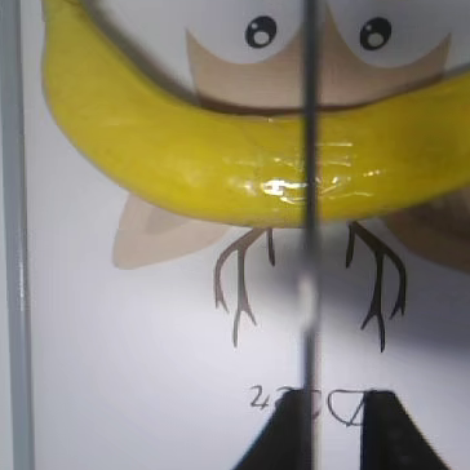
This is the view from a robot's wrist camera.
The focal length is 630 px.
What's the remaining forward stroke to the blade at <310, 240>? 11.3 cm.
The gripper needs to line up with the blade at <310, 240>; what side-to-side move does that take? Left 0.9 cm.
